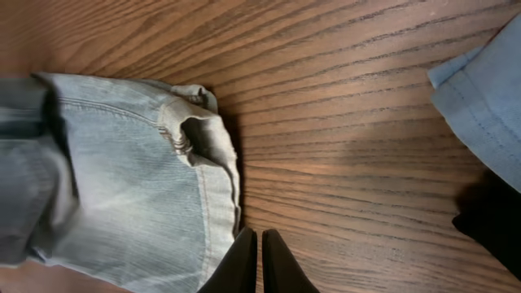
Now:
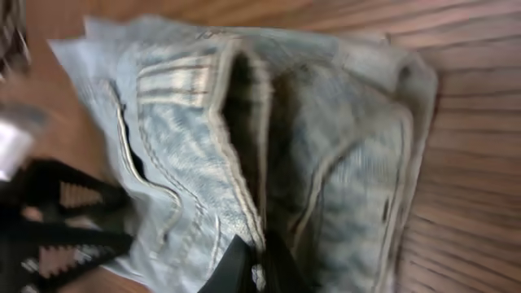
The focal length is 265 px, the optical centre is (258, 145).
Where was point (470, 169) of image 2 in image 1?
[331, 127]
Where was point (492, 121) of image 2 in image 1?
[334, 89]
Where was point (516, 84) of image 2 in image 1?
[339, 60]
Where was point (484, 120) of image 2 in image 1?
[329, 89]
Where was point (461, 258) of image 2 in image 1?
[344, 195]
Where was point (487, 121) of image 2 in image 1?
[331, 90]
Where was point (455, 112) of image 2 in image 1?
[311, 87]
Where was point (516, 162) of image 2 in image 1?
[354, 115]
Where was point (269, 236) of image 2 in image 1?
on the gripper
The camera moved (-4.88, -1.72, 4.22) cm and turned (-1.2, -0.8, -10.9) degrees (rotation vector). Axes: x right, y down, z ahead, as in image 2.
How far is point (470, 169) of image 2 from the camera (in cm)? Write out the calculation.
In image 1: (331, 127)
Lens distortion: small
With the camera's turn undone = (331, 127) rotated by (1.2, 0.8, 10.9) degrees = (338, 136)
Shift in x = 338 − 470 = -132 px
Pixels from centre = 338 − 258 = 80 px
Depth = (focal length × move right − pixels from centre × move ahead) ÷ shift = (265 × (-4.88) − 80 × 4.22) ÷ (-132) = (-1293.2 − 337.6) ÷ (-132) = -1630.8 ÷ (-132) = 12.4 cm
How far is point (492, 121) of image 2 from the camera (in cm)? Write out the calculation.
In image 1: (334, 89)
Lens distortion: small
With the camera's turn undone = (334, 89) rotated by (1.2, 0.8, 10.9) degrees = (348, 99)
Shift in x = 348 − 492 = -144 px
Pixels from centre = 348 − 258 = 90 px
Depth = (focal length × move right − pixels from centre × move ahead) ÷ shift = (265 × (-4.88) − 90 × 4.22) ÷ (-144) = (-1293.2 − 379.8) ÷ (-144) = -1673 ÷ (-144) = 11.6 cm
